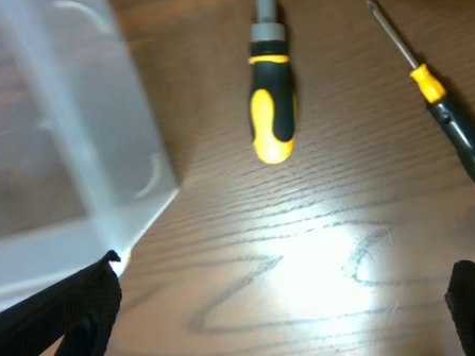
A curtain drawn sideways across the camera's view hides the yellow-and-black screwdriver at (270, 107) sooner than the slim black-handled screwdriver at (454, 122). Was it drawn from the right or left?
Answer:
left
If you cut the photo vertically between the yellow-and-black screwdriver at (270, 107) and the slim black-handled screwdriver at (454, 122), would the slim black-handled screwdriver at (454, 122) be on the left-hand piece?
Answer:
no
